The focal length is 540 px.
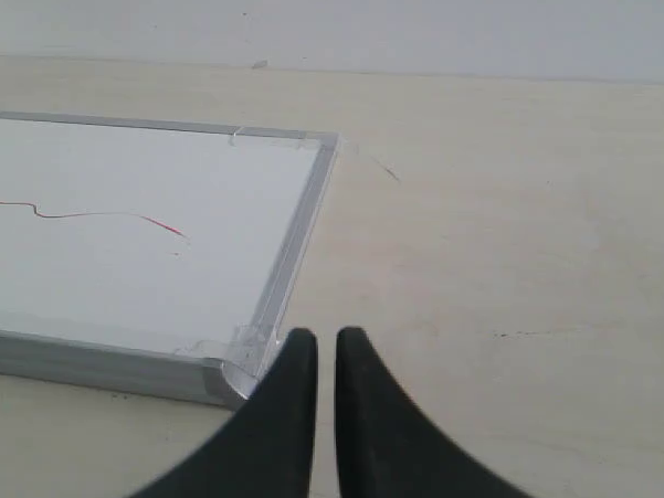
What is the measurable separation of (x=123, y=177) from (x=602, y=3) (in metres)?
0.512

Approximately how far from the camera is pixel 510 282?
36.4 centimetres

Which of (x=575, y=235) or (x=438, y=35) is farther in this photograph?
(x=438, y=35)

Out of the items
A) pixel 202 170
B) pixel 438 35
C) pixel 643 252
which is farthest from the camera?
pixel 438 35

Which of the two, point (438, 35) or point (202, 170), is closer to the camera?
point (202, 170)

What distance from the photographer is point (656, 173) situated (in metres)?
0.459

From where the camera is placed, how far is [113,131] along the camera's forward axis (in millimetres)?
548

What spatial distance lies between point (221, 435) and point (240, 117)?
52.1cm

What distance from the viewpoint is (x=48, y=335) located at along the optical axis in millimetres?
340

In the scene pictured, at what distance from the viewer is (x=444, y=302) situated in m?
0.352

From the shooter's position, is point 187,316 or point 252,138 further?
point 252,138

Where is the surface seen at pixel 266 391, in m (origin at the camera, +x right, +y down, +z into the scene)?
(-0.011, 0.024, 0.095)

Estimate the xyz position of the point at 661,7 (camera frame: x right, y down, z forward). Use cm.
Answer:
(34.0, -25.0, 55.5)

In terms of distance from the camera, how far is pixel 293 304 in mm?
355

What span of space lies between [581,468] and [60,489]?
247mm

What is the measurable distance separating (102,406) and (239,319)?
89 mm

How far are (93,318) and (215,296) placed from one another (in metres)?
0.077

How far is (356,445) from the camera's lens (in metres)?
0.099

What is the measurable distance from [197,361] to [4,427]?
0.109 meters

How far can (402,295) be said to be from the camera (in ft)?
1.173

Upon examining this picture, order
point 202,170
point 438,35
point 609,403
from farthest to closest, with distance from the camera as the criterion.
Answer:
point 438,35 > point 202,170 > point 609,403

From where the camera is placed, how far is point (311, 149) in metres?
0.509

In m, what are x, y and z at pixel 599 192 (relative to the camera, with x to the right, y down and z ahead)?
(0.216, -0.046, 0.441)
